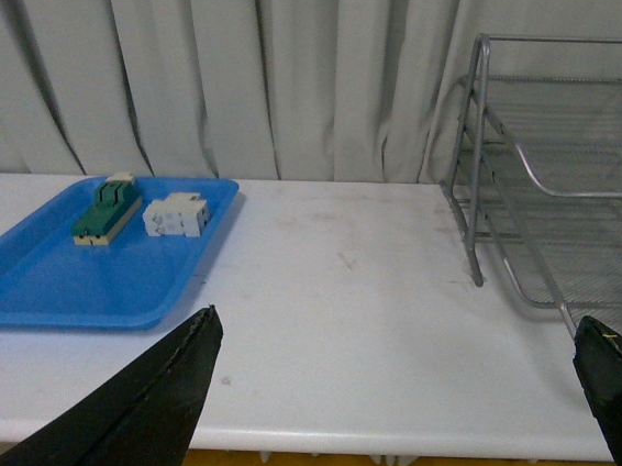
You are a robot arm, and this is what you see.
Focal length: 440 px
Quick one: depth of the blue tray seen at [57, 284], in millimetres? 514 mm
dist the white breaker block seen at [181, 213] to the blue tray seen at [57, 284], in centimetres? 16.4 cm
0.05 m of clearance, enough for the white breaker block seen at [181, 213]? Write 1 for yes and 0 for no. 0
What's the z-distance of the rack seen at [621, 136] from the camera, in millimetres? 677 mm
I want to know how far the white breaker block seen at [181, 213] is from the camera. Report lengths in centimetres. 59.0 cm
